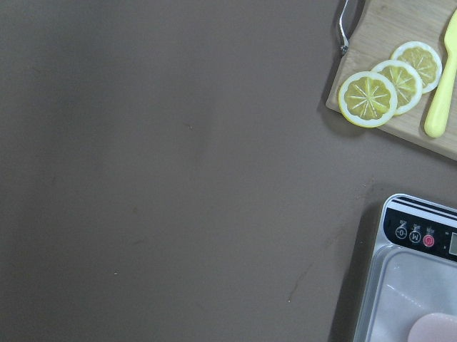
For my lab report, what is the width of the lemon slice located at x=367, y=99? about 2.3 inches
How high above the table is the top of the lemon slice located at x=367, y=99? about 1.0 inches
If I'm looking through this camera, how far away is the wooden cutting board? about 13.9 inches
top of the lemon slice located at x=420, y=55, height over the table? about 0.7 inches
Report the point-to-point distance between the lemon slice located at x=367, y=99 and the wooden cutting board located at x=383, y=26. about 3.5 inches
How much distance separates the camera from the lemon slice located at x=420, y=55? about 13.9 inches
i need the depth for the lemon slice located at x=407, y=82 about 13.4 inches
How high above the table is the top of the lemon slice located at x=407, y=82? about 0.9 inches
